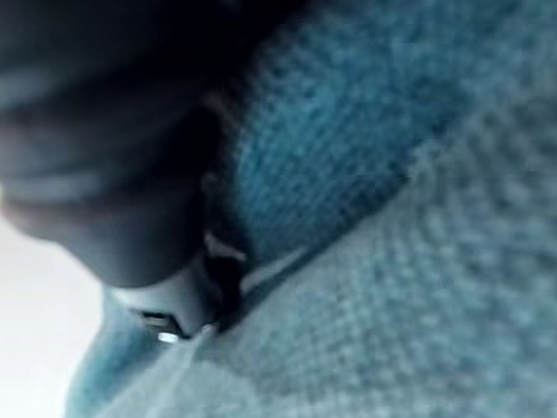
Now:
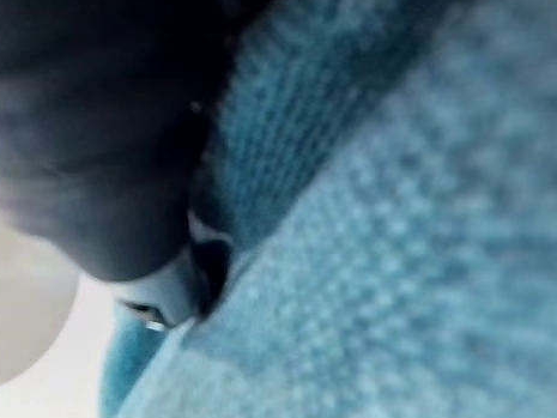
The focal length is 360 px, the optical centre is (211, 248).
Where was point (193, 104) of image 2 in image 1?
on the gripper
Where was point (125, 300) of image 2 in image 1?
on the gripper
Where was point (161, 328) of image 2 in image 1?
on the gripper
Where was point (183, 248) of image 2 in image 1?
on the gripper
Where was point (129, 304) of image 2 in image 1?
on the gripper
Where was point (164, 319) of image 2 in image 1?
on the gripper
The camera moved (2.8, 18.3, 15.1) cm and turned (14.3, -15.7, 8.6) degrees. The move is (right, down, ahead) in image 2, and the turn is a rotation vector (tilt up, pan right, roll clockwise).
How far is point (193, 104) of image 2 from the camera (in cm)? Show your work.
Match in image 1: it moves with the camera, so can't triangulate
Depth by eye ≈ 6.6 cm
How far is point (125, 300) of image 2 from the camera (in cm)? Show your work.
Match in image 1: it moves with the camera, so can't triangulate
Depth by eye ≈ 8.7 cm
